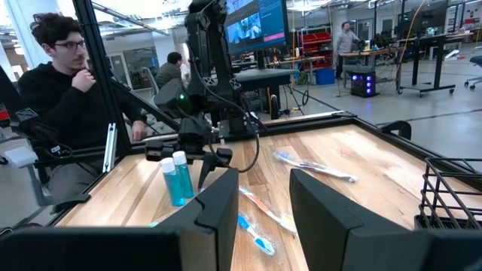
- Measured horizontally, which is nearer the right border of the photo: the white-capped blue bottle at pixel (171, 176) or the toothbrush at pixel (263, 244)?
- The toothbrush.
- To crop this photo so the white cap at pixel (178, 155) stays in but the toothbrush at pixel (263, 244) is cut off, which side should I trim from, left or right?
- Right.
